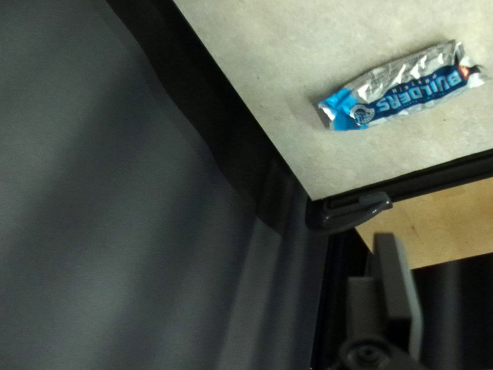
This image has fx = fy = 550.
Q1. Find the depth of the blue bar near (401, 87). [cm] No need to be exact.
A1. Roughly 47 cm from the viewpoint.

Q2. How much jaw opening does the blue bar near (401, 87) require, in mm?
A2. 47 mm wide.

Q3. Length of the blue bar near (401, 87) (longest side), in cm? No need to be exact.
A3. I'd guess 13 cm.

